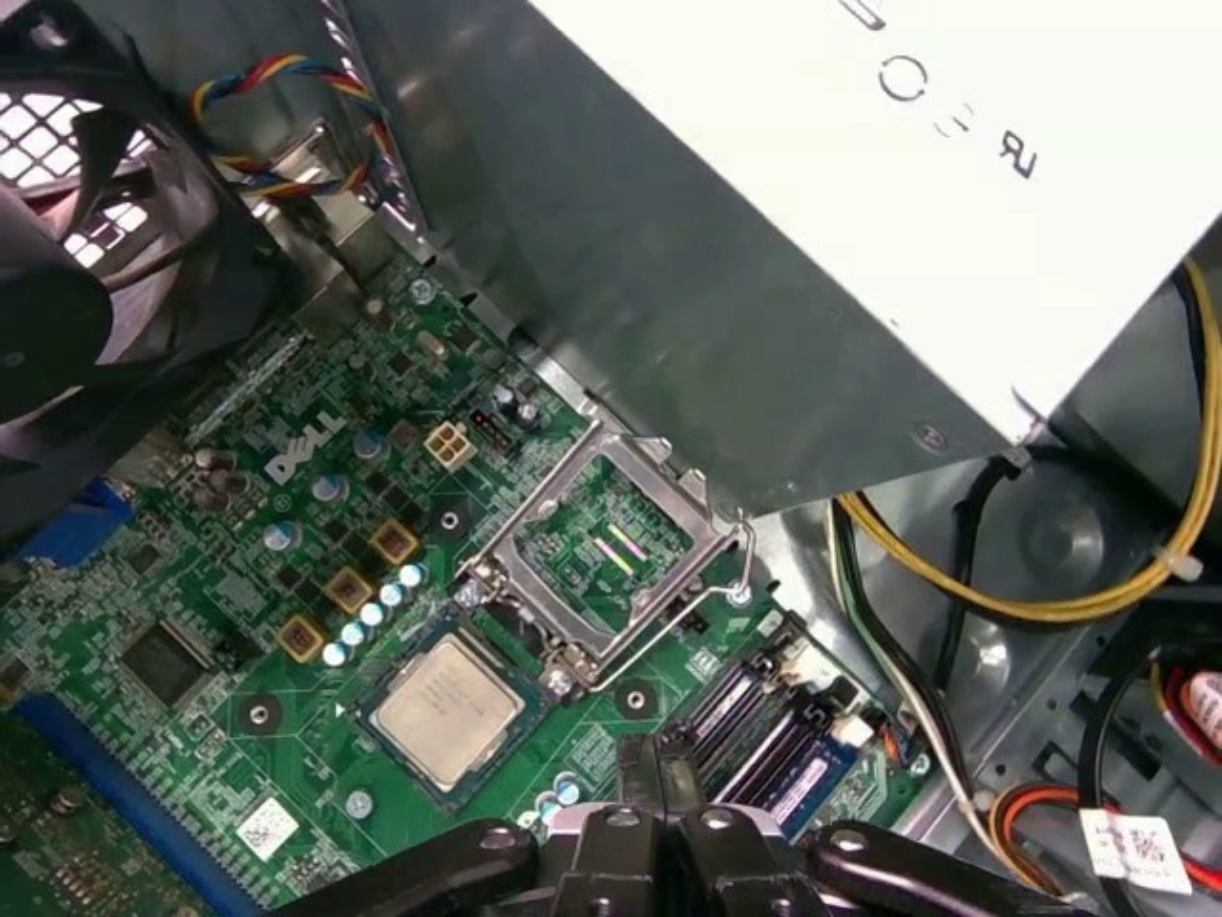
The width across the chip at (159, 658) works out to two centimetres.
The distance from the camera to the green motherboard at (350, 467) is twenty-two centimetres.
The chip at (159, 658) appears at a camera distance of twenty-one centimetres.
